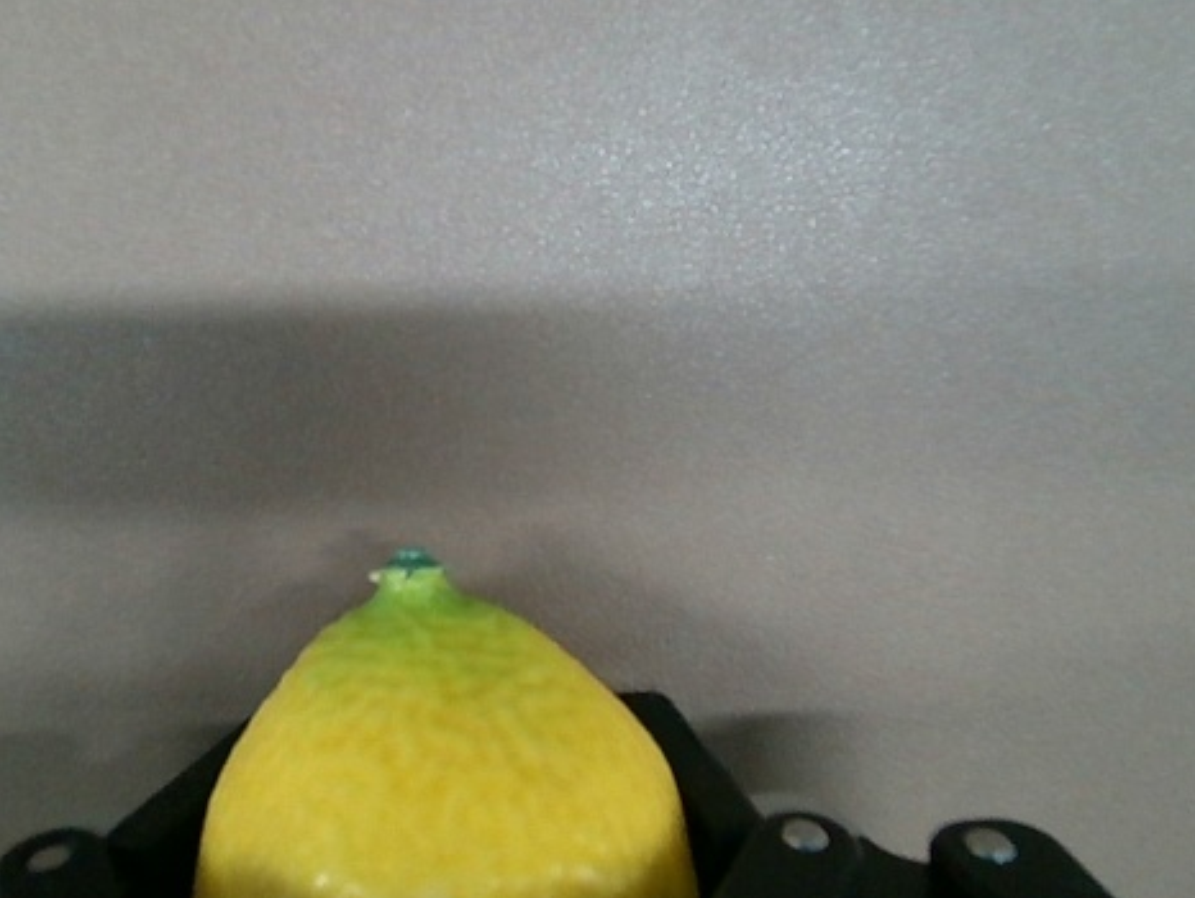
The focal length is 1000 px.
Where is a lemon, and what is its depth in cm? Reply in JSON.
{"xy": [439, 804], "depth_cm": 10.1}
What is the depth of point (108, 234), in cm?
13.7
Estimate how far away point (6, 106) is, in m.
0.136
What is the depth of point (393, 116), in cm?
13.7
